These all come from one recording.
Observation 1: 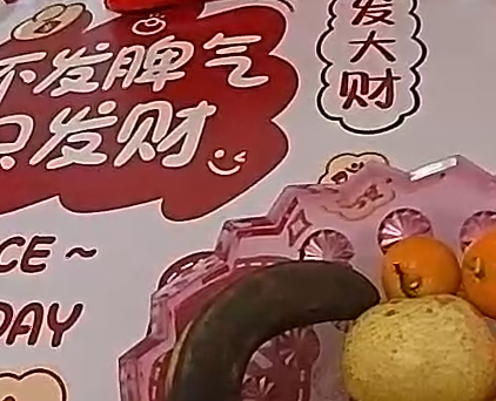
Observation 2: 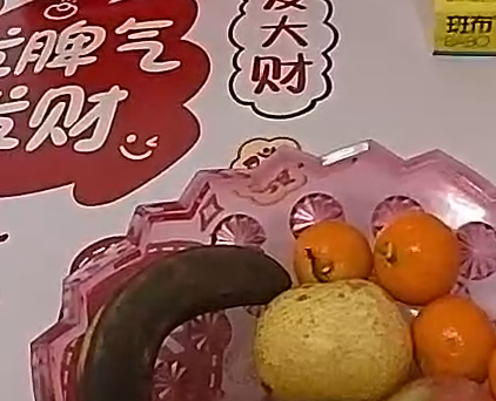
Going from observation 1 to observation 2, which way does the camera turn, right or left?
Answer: Right.
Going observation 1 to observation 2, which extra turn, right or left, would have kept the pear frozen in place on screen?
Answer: Left.
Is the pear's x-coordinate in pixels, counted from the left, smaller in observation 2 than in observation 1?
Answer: Yes.
